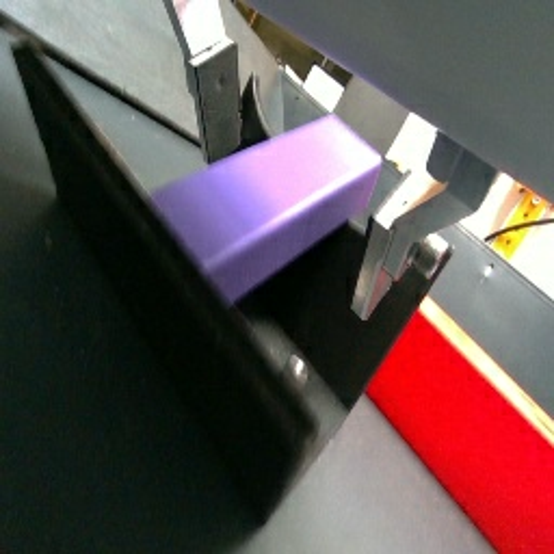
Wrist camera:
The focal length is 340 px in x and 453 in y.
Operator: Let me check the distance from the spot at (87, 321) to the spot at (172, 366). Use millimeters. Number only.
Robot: 28
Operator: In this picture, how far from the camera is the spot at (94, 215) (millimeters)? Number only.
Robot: 98
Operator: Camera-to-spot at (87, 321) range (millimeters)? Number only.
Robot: 97
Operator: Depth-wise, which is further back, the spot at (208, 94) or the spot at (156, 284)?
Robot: spot at (208, 94)
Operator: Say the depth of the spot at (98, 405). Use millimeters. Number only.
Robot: 81
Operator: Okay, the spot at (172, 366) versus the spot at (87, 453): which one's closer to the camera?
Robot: spot at (87, 453)
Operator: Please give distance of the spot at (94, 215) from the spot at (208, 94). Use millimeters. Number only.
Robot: 70
